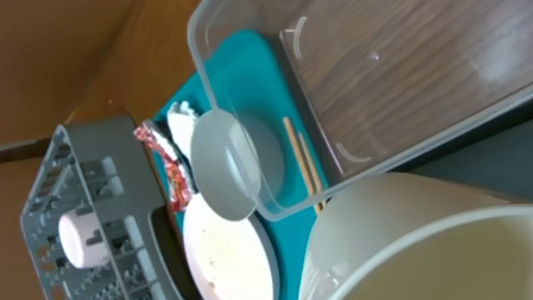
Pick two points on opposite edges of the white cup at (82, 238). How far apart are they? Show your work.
Physical size ≈ 10.3 cm
Edges: (73, 210), (91, 267)
Size in the image = √((91 − 73)² + (267 − 210)²) = 60 px
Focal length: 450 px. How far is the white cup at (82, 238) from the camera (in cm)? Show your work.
Depth = focal length × physical size / size in the image = 450 × 10.3 / 60 = 77.2 cm
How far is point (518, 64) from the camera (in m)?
0.29
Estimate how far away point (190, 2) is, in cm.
54.2
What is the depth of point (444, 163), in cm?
34.5
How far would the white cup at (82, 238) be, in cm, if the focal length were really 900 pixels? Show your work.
Depth = focal length × physical size / size in the image = 900 × 10.3 / 60 = 154.5 cm
